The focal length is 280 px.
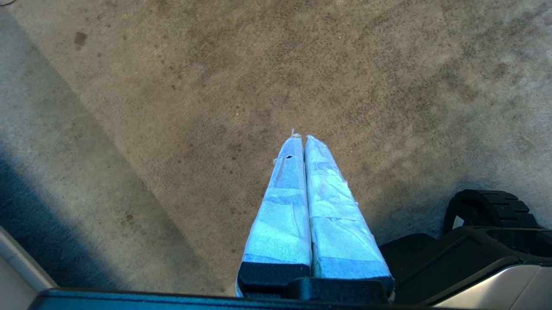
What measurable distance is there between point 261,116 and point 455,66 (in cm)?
33.1

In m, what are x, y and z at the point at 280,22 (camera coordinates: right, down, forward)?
(0.008, -0.219, 0.446)

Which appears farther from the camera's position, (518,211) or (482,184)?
(482,184)

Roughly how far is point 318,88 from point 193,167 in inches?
10.36

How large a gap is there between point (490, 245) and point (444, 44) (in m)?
0.320

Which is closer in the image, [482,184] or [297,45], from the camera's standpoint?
[297,45]

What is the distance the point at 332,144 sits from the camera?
0.495 m

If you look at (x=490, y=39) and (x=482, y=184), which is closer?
(x=490, y=39)

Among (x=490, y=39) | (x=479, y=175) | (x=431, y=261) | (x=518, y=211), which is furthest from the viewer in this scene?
(x=479, y=175)

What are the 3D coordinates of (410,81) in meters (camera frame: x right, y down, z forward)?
(0.224, -0.130, 0.464)

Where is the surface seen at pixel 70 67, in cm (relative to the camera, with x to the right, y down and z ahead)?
(-34.9, -15.6, 47.3)

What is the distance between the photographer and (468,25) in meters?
0.440

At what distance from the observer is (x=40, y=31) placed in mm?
461

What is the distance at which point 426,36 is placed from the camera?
446mm

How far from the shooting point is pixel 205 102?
1.576 ft

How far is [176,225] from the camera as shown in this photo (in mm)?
540

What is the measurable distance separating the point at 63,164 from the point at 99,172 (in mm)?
67

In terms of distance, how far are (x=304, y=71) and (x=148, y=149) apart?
30.9 cm

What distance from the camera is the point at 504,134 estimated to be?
48.1 cm

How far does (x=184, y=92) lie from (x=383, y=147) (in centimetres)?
35.8

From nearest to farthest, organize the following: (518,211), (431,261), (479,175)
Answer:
(431,261) < (518,211) < (479,175)

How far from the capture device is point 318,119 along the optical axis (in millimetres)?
483

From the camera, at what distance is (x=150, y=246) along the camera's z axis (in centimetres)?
55.2
